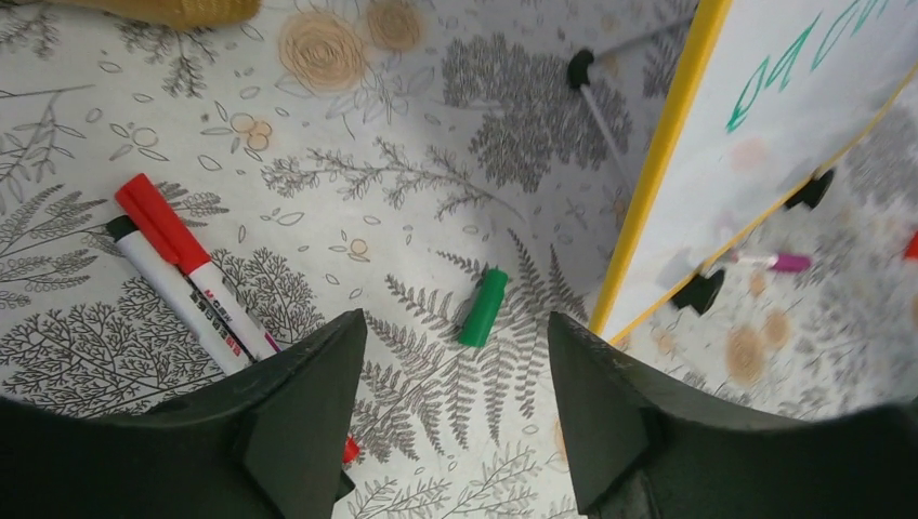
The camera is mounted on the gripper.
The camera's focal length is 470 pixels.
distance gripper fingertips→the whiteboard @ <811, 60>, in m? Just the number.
0.177
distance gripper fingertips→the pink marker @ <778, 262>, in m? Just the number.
0.300
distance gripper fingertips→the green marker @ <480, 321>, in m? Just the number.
0.079
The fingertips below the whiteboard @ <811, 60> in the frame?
yes
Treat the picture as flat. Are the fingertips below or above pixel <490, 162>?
below
